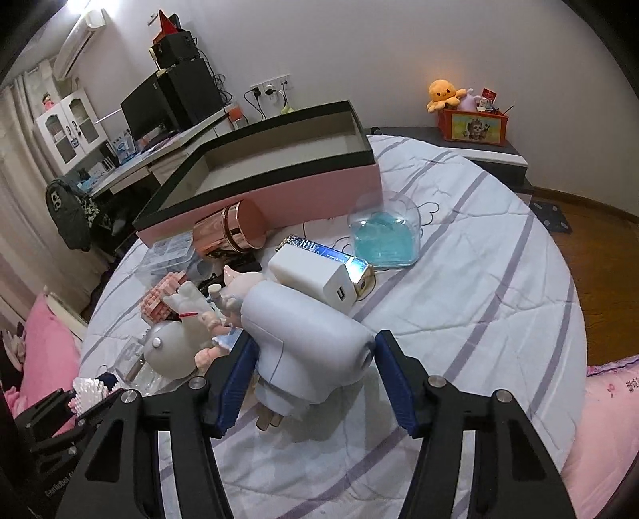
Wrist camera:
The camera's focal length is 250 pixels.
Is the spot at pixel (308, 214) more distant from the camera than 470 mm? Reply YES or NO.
NO.
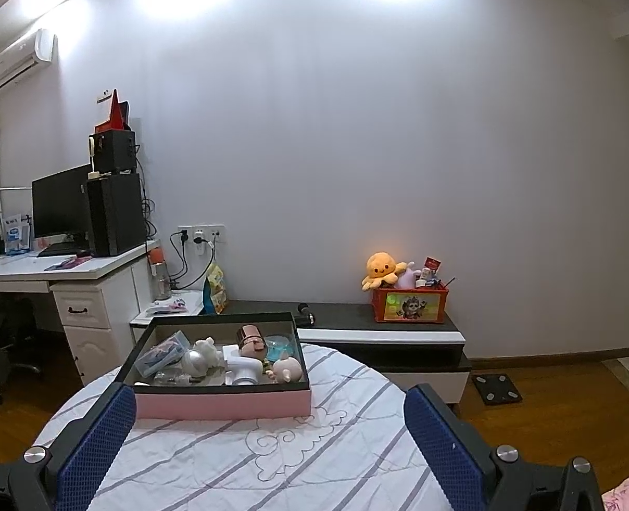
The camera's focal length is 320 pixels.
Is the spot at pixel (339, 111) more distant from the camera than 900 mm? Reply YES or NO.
YES.
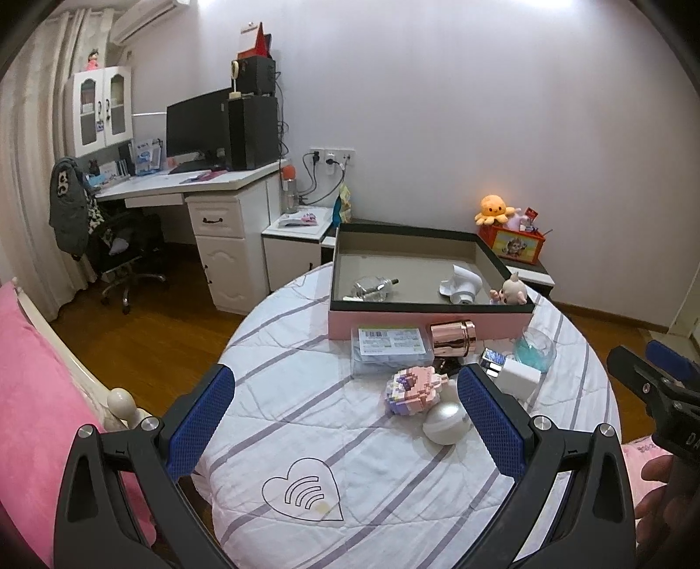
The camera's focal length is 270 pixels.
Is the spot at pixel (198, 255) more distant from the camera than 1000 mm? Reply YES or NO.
YES.
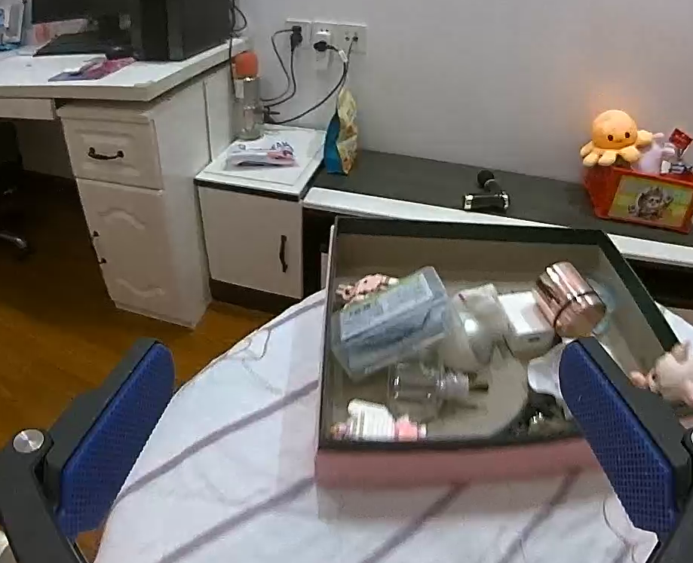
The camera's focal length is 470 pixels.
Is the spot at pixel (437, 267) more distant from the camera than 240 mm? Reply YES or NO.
YES.
